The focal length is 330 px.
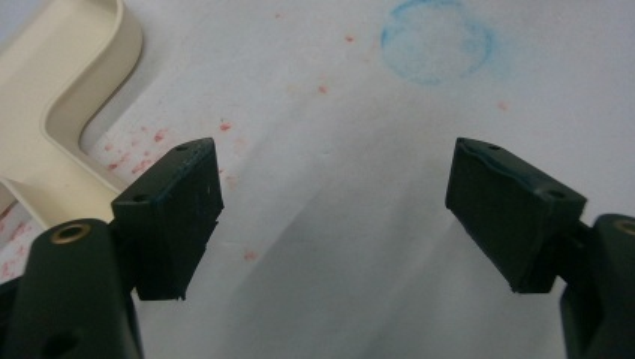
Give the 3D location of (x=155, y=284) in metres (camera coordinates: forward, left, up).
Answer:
(0.076, 0.038, -0.025)

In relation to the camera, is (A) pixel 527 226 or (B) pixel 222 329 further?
(B) pixel 222 329

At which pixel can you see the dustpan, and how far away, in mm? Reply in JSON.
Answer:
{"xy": [68, 97], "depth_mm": 144}

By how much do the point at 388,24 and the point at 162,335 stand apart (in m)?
0.158

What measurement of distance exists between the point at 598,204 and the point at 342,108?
0.095 meters

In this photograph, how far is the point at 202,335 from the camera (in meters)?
0.113

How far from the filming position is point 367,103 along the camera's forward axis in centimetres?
13.5

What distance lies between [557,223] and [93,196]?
0.169 meters

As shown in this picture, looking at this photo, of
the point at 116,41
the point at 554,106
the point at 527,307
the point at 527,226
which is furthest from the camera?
the point at 116,41

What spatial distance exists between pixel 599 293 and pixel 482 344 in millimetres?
48

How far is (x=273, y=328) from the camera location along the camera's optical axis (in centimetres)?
11.0

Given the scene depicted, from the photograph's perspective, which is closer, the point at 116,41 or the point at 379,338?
the point at 379,338

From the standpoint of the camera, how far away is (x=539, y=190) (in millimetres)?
69

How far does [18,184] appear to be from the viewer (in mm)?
135

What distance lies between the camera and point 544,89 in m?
0.123

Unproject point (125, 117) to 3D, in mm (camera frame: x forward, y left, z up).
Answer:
(158, 94, 31)

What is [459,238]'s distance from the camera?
0.109 meters

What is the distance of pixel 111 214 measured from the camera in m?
0.137
